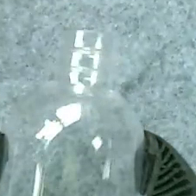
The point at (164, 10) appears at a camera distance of 15.6 centimetres.
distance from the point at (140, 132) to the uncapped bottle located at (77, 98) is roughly 2.5 centimetres
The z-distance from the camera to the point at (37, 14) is 14.9 centimetres.
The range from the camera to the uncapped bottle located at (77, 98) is 13.5 centimetres.
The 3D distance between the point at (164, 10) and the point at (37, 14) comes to 5.0 centimetres.
